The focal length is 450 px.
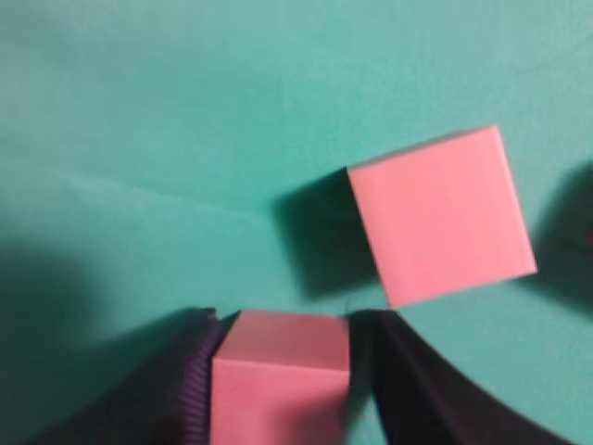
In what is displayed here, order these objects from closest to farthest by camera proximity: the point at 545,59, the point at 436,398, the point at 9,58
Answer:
the point at 436,398 < the point at 545,59 < the point at 9,58

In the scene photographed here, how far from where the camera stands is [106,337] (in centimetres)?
14.2

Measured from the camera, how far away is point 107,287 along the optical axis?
0.14 metres

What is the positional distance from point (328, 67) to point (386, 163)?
0.04m

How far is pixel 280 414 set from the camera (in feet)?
0.34

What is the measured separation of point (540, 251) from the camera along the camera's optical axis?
0.12 m

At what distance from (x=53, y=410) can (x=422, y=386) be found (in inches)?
4.94

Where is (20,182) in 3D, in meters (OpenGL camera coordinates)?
(-0.085, 0.007, -0.140)

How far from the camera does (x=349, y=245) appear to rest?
0.416 feet

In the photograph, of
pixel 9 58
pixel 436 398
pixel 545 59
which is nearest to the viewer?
pixel 436 398

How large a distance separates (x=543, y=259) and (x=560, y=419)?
47mm

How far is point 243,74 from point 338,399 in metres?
0.09

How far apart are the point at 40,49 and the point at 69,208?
0.05 metres

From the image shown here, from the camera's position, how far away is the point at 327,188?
0.410ft

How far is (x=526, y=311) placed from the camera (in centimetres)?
12.4

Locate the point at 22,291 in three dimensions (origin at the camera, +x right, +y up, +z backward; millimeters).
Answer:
(-86, -27, -143)

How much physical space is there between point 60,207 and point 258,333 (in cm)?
7.4

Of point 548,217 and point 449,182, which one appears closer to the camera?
point 449,182

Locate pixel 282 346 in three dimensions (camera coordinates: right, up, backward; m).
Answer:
(-0.004, -0.034, -0.111)

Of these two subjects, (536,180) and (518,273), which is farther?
(536,180)

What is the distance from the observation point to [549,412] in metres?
0.13

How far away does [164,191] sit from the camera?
0.436ft

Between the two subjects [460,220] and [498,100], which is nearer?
[460,220]
